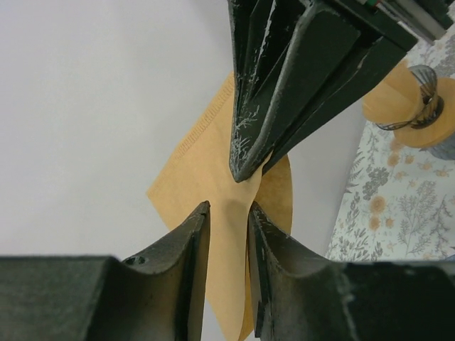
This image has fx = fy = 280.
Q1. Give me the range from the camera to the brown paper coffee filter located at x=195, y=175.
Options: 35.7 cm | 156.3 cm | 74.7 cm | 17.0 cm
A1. 17.0 cm

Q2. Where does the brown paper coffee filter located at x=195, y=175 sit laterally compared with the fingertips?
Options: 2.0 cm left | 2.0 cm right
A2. 2.0 cm left

